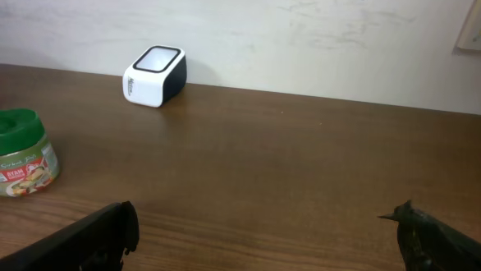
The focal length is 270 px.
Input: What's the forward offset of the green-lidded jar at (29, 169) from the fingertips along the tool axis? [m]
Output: 0.174
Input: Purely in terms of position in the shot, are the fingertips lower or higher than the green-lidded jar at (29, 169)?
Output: lower
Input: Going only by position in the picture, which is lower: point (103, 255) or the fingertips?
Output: point (103, 255)
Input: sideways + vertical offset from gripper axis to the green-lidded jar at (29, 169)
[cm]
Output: 26.1 to the left, 10.1 down
